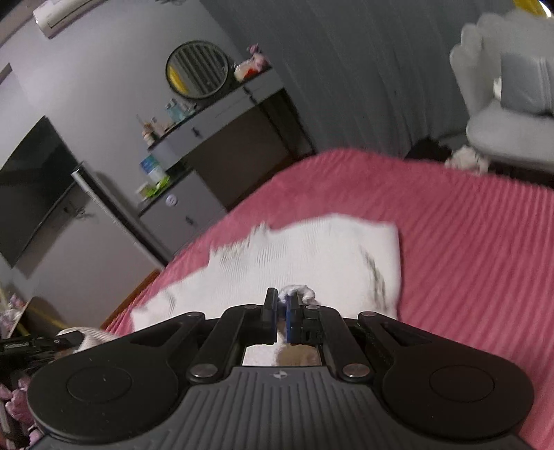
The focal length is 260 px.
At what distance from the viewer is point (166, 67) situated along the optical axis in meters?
1.28

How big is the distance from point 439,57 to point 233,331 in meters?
1.02

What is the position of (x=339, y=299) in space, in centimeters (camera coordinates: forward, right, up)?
(25.4, 5.8, -6.4)

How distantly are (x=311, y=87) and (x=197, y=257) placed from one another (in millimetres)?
1134

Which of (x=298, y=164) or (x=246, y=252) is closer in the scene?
(x=246, y=252)

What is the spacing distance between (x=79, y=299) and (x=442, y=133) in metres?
2.42

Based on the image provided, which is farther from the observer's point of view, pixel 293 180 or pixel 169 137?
pixel 169 137

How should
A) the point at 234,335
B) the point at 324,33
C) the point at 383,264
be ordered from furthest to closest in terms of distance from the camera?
the point at 324,33 > the point at 383,264 > the point at 234,335

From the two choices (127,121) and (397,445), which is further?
(127,121)

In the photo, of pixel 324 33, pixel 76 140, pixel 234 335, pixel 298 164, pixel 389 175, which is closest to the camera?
pixel 234 335

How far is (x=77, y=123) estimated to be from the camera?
1.13 metres

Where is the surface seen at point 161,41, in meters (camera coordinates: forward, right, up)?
(1.197, -0.784, 1.259)

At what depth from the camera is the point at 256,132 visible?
1.74 m

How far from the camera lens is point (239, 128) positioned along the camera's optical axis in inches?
65.86

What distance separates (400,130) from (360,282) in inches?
40.47

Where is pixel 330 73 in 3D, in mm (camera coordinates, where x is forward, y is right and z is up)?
(1050, 226, 765)

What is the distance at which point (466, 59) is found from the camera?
1.387 ft

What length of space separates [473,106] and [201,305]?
773mm

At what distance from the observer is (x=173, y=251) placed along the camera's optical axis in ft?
4.40

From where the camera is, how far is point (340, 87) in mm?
1078

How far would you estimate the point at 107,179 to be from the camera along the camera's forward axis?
133.6 cm

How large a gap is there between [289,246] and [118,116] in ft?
5.08

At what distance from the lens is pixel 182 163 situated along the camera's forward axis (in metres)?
1.31
